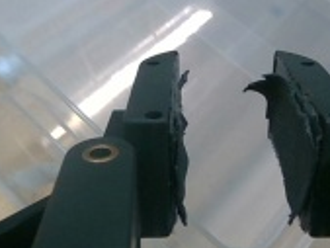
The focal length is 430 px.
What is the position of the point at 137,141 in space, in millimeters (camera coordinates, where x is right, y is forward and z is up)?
(-5, 84, -3)

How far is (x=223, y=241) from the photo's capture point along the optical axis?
28.9cm

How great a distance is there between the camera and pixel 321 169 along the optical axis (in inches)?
3.21

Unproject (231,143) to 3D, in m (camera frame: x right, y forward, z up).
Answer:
(0.050, 0.316, -0.014)

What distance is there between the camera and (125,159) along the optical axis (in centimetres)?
7.6

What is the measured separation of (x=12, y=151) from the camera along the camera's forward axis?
0.31 m

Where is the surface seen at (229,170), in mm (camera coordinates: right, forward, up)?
(47, 309, -34)

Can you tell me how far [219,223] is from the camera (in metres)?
0.29

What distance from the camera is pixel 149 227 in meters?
0.09

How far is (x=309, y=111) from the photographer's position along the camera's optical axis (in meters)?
0.09

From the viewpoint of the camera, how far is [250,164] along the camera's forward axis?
1.023 feet

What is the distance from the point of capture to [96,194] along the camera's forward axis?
0.222 feet

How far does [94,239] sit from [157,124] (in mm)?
29

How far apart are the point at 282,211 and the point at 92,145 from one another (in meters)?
0.24

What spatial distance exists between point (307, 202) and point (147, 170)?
34 millimetres
